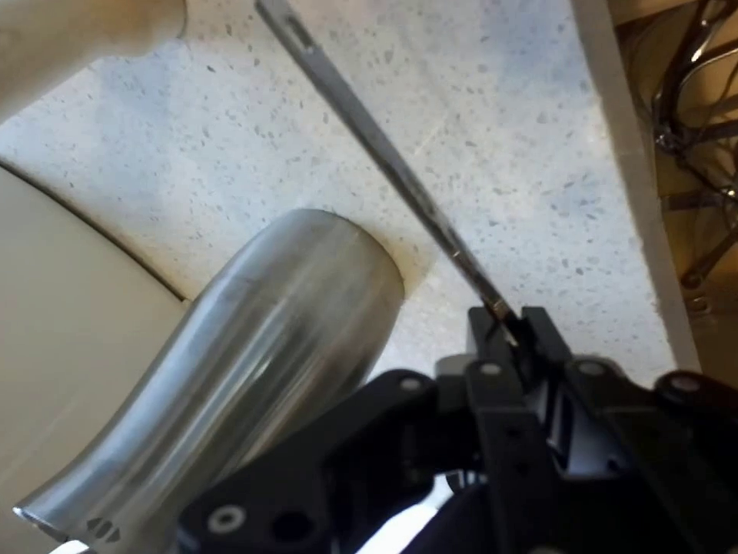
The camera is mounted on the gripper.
Of the two, point <440, 520> and point <578, 122>, which is closest to the camera?
a. point <440, 520> b. point <578, 122>
a
Of the two, point <496, 113> and point <524, 317>, which is closest to the camera?
a. point <496, 113> b. point <524, 317>
b
Of the two, point <445, 514> and point <204, 238>, which is closest to the camera?
a. point <445, 514> b. point <204, 238>
a
What's the z-distance of point <481, 215> from the camera?
a. 45.0 cm b. 22.4 cm
b
